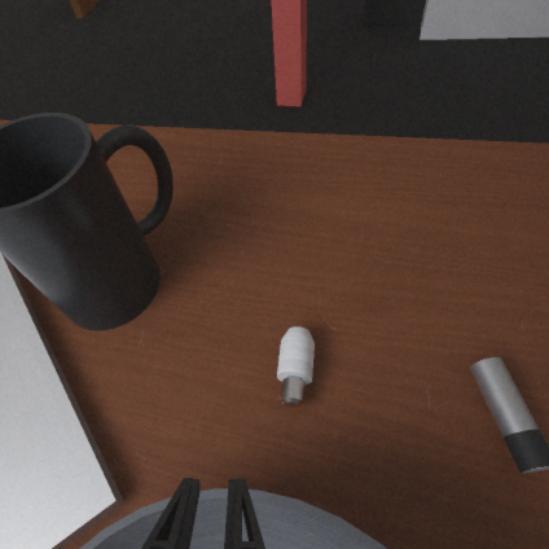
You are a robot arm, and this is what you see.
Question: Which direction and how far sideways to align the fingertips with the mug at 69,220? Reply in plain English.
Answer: For the fingers to line up with the mug at 69,220, the hand should shift 7.0 cm left.

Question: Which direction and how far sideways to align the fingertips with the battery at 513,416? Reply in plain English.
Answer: For the fingers to line up with the battery at 513,416, the hand should shift 12.8 cm right.

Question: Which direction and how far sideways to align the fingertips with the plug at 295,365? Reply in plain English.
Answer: For the fingers to line up with the plug at 295,365, the hand should shift 3.5 cm right.

